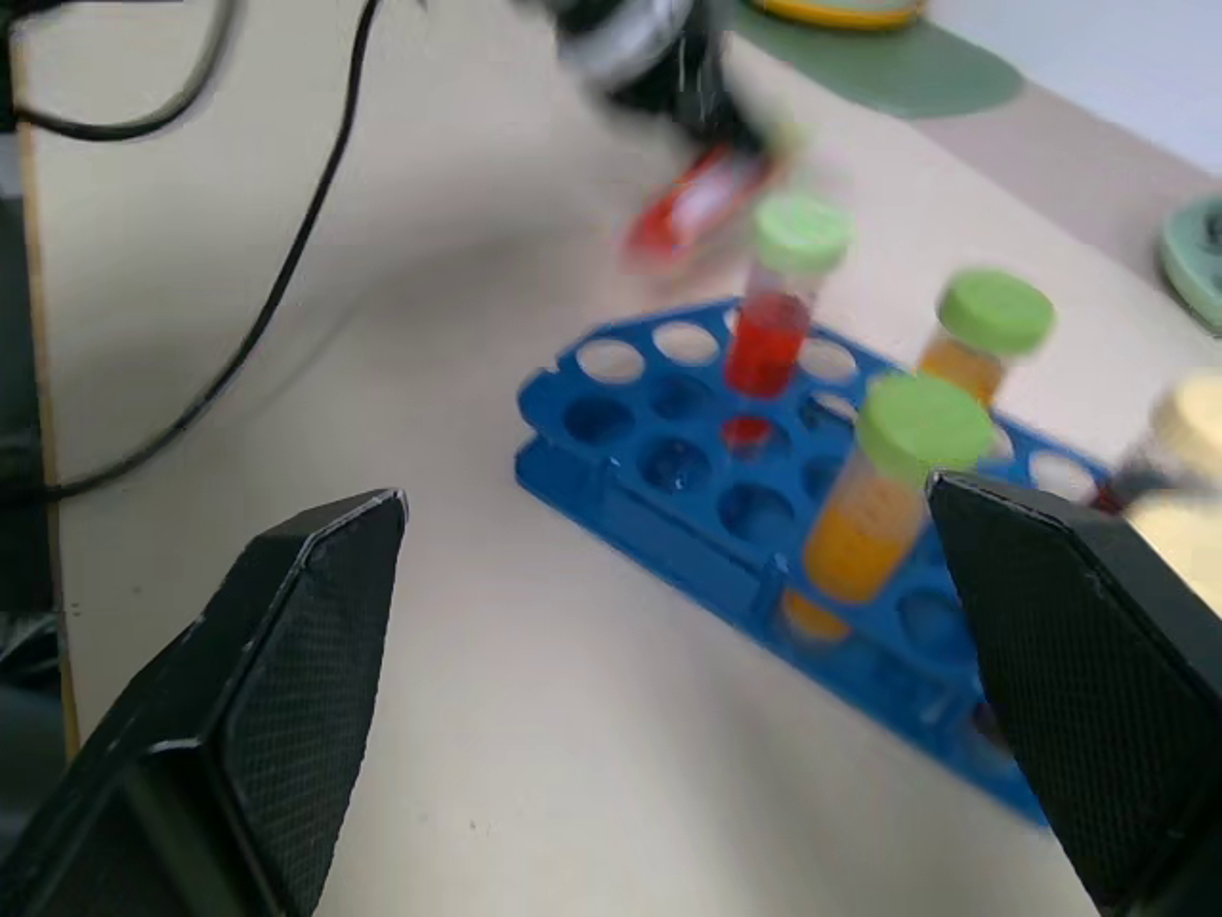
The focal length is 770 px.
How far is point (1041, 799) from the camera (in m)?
0.076
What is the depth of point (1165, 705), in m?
0.061
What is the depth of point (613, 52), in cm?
30.3
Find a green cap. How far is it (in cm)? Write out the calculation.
Position in the image: (990, 310)
Endpoints: (948, 289), (1043, 337)
Apparent size = sqrt((1043 - 948)^2 + (337 - 289)^2) = 106 px
True size ≈ 3.2 cm
Depth = focal length * true size / apparent size = 770 * 3.2 / 106 = 23.2 cm
